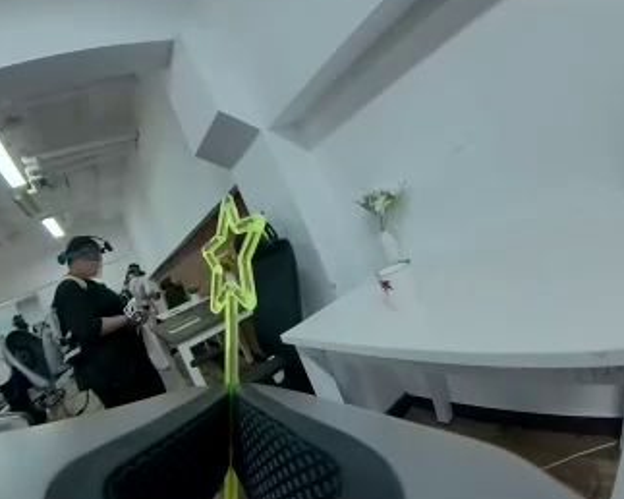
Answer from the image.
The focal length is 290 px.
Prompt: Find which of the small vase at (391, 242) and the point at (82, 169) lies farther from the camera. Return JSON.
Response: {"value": "point at (82, 169)"}

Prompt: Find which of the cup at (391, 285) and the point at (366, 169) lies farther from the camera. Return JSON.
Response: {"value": "point at (366, 169)"}

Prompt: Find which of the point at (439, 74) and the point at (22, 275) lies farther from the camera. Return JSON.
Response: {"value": "point at (22, 275)"}

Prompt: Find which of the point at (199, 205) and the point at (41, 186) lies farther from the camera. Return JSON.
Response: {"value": "point at (41, 186)"}

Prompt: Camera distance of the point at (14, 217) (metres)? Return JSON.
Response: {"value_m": 3.44}

